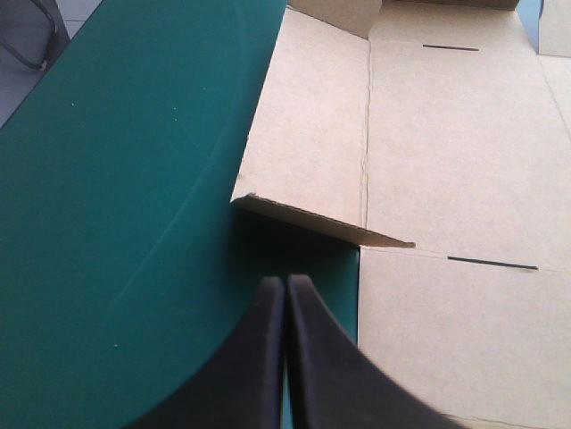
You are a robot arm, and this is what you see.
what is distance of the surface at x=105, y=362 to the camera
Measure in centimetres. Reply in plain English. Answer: That's 26.4 cm.
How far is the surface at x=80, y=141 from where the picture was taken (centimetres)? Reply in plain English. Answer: Approximately 38.0 cm.
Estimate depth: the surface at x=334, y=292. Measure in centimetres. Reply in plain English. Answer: The camera is 29.8 cm from the surface at x=334, y=292.
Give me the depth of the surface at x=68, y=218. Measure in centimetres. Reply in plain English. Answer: Somewhere near 32.9 cm.
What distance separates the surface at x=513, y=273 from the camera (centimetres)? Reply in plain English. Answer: Somewhere near 31.2 cm.
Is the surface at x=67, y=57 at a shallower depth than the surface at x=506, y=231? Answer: Nope
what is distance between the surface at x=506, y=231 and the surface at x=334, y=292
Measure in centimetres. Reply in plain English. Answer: approx 14.5 cm
